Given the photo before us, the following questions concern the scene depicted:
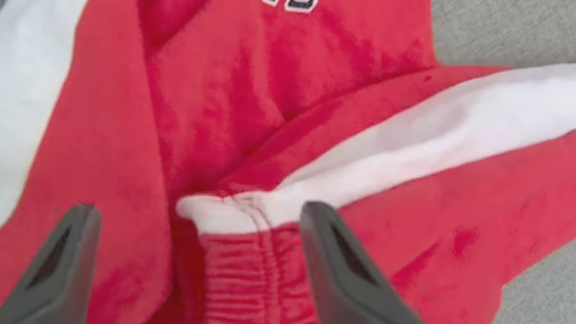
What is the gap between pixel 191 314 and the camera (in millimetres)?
122

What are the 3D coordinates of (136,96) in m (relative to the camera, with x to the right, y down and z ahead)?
(-0.039, -0.017, 0.127)

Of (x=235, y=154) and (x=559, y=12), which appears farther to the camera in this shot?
(x=559, y=12)

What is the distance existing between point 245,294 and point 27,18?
94mm

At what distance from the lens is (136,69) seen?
0.13 metres

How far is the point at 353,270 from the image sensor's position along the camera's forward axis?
0.290 ft

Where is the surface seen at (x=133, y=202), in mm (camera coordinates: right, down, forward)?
(-40, 10, 126)

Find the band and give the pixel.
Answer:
[232, 268]

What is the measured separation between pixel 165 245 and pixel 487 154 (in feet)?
0.32

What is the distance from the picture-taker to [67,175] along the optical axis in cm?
12.6

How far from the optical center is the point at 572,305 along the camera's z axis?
10.19 inches

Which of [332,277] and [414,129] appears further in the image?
[414,129]

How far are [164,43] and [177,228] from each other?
1.99 inches

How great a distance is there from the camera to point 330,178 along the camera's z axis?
133 millimetres

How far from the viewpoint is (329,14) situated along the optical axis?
0.17 metres

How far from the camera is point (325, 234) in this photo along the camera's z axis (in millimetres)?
93

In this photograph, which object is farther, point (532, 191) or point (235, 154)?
point (532, 191)

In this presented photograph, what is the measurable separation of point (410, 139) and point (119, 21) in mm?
87
